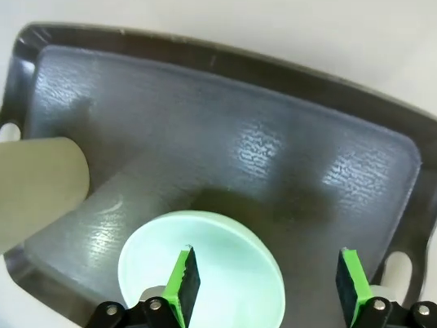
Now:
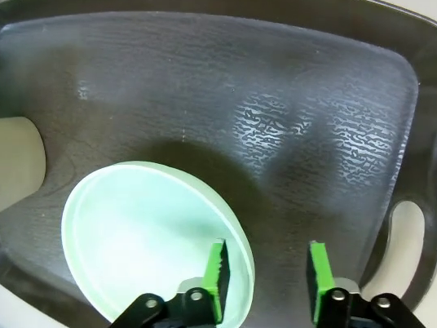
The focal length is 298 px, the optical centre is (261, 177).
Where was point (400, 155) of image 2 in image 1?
[399, 216]
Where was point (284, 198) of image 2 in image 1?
[304, 243]
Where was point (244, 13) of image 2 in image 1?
[291, 91]
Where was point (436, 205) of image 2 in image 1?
[423, 257]
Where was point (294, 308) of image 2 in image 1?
out of view
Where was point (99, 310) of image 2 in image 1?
hidden
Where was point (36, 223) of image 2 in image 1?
[69, 237]
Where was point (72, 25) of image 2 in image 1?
[127, 66]
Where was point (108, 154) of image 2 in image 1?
[155, 191]
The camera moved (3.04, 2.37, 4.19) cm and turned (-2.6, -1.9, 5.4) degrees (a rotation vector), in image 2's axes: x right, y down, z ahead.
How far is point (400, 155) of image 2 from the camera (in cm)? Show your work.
In image 1: (399, 216)
Lens distortion: too large to triangulate
Depth ≈ 16.5 cm
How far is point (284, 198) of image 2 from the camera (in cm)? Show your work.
In image 1: (304, 243)
Lens distortion: small
Without the rotation = (304, 243) rotated by (2.6, 1.9, -5.4) degrees = (319, 225)
Parallax in x = 319 − 284 = 35 px
Pixels from centre = 319 − 261 = 58 px
Depth = (focal length × move right − pixels from centre × move ahead) ÷ parallax = (298 × 3.04 − 58 × 4.19) ÷ 35 = (905.92 − 243.02) ÷ 35 = 662.9 ÷ 35 = 18.9 cm
